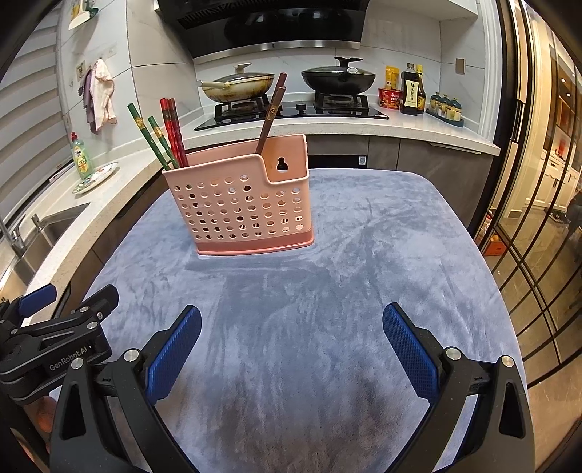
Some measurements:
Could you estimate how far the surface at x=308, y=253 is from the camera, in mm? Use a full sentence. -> From the lens, the surface at x=308, y=253 is about 313mm away.
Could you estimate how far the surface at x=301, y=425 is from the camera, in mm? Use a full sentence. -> From the lens, the surface at x=301, y=425 is about 155mm away.
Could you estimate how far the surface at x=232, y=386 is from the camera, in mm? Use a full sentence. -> From the lens, the surface at x=232, y=386 is about 188mm away.
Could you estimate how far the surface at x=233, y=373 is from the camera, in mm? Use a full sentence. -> From the lens, the surface at x=233, y=373 is about 199mm away.
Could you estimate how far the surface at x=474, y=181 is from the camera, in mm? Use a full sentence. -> From the lens, the surface at x=474, y=181 is about 739mm away.
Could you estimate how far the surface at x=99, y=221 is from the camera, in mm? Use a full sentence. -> From the lens, the surface at x=99, y=221 is about 360mm away.
